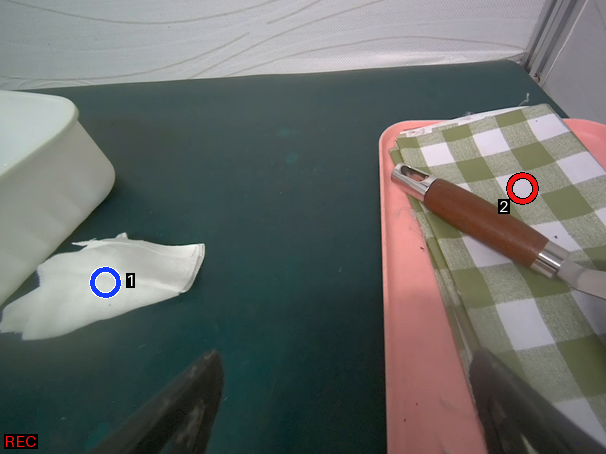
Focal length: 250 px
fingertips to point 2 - right by 6 inches; up by 1 inch; forward by 6 inches
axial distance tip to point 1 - 3 inches
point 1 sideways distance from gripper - left by 6 inches
